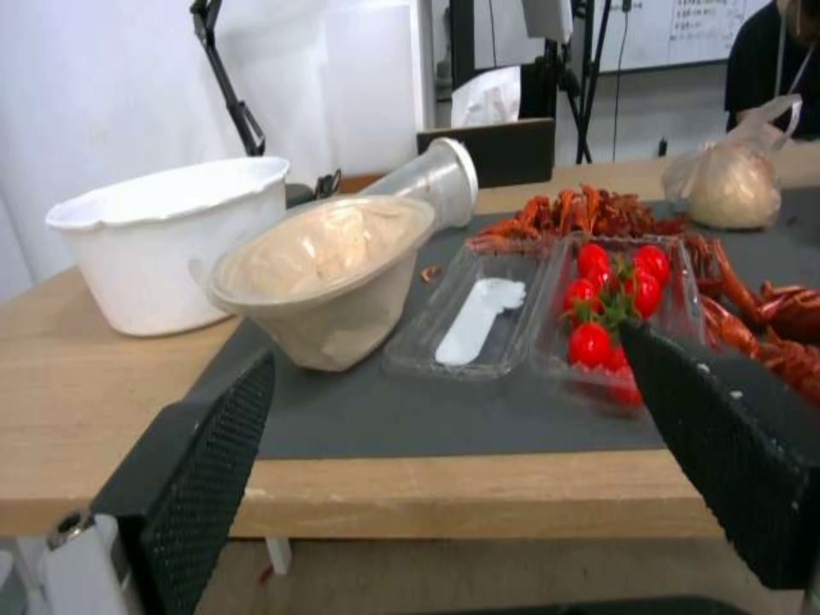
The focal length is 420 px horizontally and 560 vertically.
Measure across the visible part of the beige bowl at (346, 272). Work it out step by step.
True size: about 12.9 cm
Edges: (278, 223), (400, 311)
Apparent size = sqrt((400 - 278)^2 + (311 - 223)^2) = 150 px
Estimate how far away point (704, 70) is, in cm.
238.0
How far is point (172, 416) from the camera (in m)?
0.087
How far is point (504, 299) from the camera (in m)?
0.360
